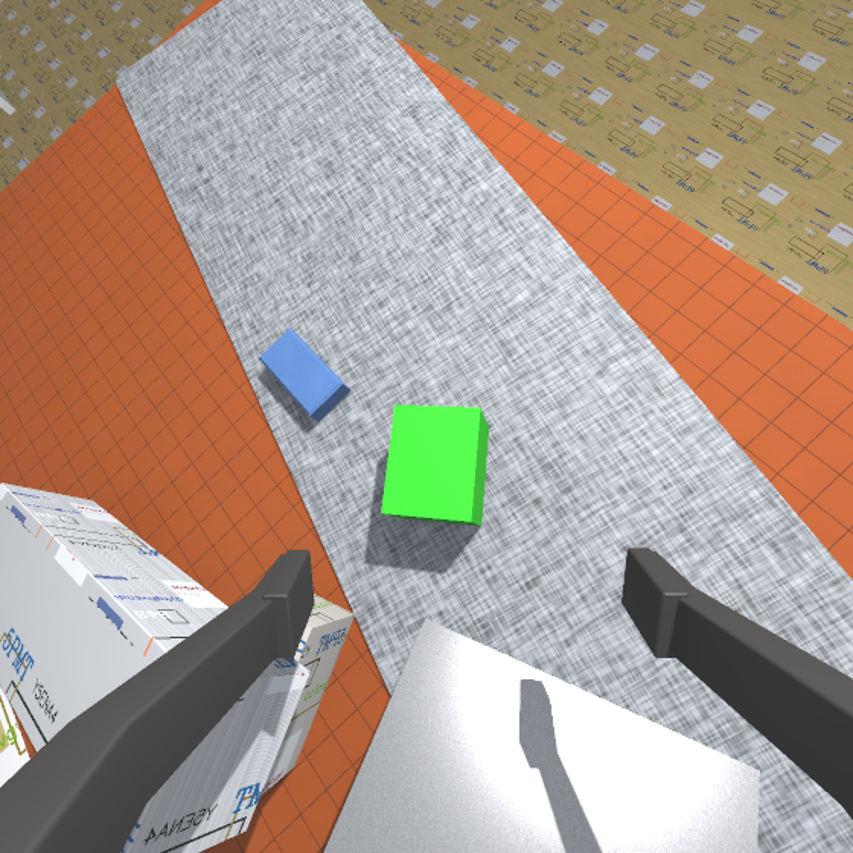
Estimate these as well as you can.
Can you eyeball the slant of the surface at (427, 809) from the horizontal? 25°
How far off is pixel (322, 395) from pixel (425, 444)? 0.077 m
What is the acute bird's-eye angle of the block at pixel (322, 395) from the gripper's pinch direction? 47°
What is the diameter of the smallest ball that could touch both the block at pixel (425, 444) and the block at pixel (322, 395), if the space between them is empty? 0.044 m
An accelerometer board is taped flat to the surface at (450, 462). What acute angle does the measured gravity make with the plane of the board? 90°
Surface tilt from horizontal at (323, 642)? 90°
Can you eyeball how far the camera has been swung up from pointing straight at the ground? 20°
